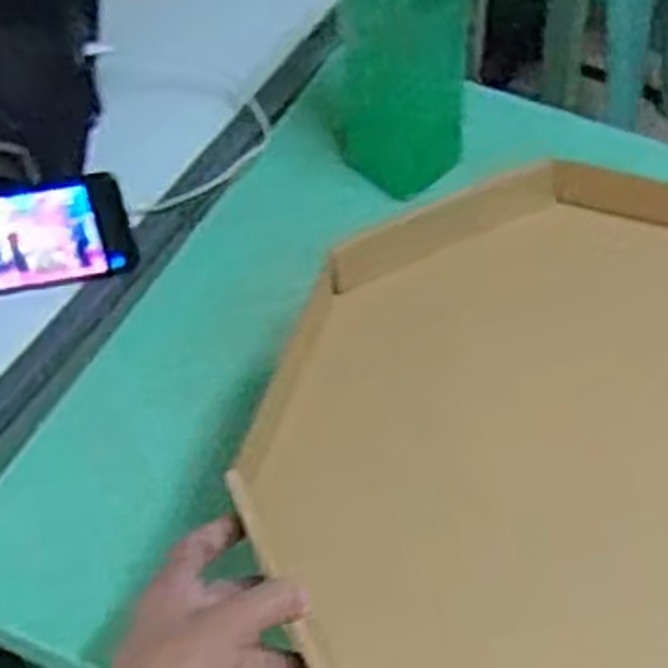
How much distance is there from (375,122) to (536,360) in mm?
236

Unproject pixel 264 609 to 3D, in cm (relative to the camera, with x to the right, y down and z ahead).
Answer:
(-3.2, 12.6, 48.2)

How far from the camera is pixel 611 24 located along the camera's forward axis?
165.3cm

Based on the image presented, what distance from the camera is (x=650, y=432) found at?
2.527 ft

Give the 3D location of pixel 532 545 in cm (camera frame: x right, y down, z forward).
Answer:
(15.2, 16.2, 79.3)

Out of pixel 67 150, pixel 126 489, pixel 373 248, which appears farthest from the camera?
pixel 67 150

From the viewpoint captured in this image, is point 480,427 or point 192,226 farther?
point 192,226

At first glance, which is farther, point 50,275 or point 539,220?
point 50,275

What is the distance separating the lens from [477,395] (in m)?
0.76

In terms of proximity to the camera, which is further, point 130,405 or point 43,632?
point 130,405

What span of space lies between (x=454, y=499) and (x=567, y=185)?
25.9cm

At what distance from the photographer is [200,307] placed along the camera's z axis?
0.82 m

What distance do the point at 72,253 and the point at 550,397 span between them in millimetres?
364

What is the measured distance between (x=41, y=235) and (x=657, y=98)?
1450 millimetres

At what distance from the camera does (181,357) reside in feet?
2.60

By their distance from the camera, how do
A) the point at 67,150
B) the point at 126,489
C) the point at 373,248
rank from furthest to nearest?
1. the point at 67,150
2. the point at 126,489
3. the point at 373,248

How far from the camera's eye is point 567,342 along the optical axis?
0.75 metres

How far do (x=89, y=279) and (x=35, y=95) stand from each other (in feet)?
0.46

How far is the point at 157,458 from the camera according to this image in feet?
2.49

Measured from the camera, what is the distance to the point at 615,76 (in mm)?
1704

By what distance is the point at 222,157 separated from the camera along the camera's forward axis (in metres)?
0.89

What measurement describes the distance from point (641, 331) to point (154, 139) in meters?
0.42

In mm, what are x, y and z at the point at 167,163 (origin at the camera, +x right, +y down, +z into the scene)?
(-130, -134, 872)
